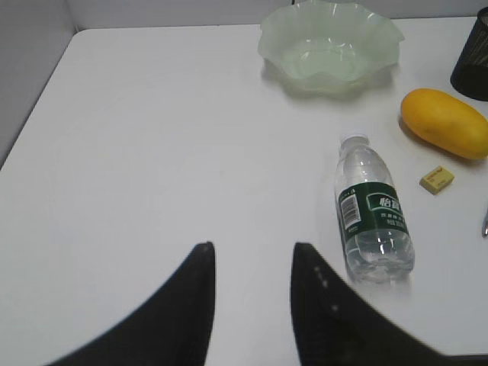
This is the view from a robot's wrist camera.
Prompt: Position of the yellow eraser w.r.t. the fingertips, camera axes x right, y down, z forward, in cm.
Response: [21.4, -2.1, 30.9]

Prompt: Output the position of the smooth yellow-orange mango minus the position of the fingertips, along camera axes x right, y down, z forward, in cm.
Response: [22.9, -9.8, 33.2]

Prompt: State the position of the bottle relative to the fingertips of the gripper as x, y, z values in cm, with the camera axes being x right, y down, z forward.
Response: [11.7, 3.6, 21.7]

